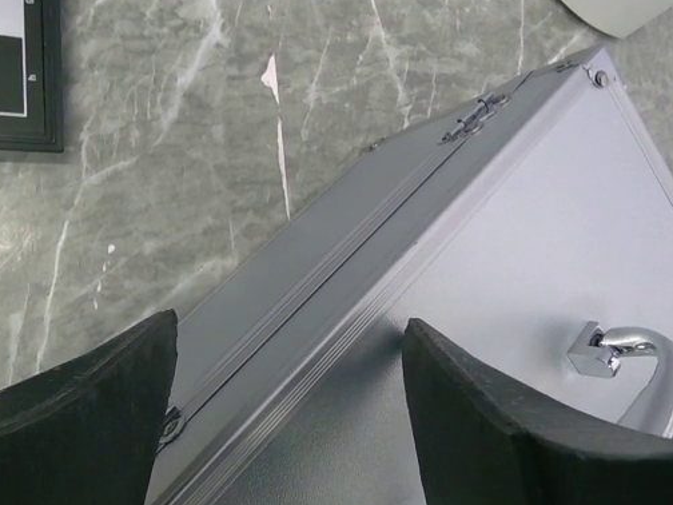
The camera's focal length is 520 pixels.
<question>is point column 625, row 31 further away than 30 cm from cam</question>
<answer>yes</answer>
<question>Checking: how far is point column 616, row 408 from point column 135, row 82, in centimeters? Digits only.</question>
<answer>26.9</answer>
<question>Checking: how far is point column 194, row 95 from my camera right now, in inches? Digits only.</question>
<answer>11.3</answer>
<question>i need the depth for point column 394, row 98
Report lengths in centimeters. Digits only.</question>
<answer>35.2</answer>
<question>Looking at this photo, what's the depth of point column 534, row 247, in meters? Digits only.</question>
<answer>0.181</answer>
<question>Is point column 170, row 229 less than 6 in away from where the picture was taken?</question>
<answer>no</answer>
